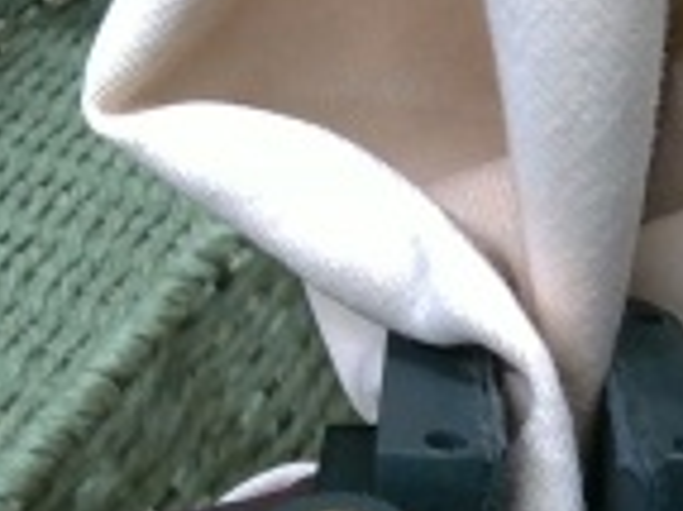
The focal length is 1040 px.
Camera distance of the surface at (565, 327) (meters)? Round it. Leave out the unit.

0.08

hey which is further back, the surface at (7, 284) or the surface at (575, 298)

surface at (7, 284)

distance camera the surface at (16, 54)
(in meters) Round it. Leave out the unit.

0.42

Estimate the true distance between the surface at (16, 54) and the surface at (565, 327). (in meters) Round it. Leave out the unit.

0.38

the camera and the surface at (174, 212) less than 0.2 m apart? Write 1 for yes and 0 for no.

0

